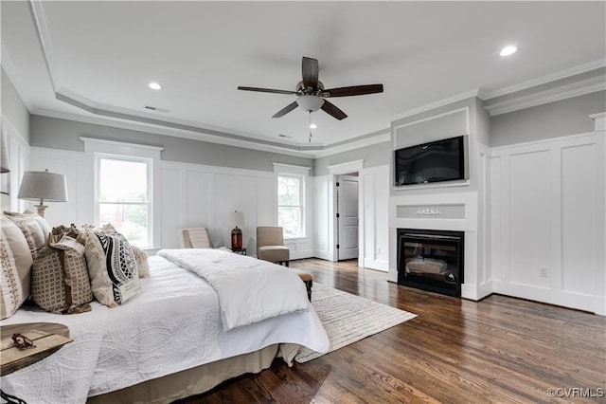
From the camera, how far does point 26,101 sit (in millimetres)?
3646

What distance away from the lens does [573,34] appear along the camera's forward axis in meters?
2.54

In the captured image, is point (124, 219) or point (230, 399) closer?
point (230, 399)

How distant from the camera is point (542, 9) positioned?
2.24 meters

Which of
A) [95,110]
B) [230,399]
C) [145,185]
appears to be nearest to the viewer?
[230,399]

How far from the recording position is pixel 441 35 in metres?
2.57

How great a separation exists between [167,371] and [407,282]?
3722mm

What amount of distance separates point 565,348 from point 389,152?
3.80 metres

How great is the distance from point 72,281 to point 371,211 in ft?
16.7

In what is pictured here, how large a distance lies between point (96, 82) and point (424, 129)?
14.7 feet

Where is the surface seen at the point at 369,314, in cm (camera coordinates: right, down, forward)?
(78, 131, 330)

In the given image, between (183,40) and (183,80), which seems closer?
(183,40)

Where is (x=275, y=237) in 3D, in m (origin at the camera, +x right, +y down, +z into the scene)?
(-0.59, 0.75, 5.99)

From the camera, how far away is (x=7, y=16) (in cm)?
209

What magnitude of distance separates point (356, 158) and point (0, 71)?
5.38 m

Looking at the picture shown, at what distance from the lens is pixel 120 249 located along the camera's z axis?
1835mm

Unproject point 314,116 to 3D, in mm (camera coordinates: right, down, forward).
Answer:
(197, -1429, 4699)

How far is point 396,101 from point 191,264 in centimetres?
344

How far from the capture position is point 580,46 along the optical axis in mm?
2727

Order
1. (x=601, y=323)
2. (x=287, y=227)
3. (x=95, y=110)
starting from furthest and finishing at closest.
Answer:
1. (x=287, y=227)
2. (x=95, y=110)
3. (x=601, y=323)

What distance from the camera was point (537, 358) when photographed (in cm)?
231

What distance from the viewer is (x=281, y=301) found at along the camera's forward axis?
2104 mm

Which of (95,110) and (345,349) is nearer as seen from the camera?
(345,349)
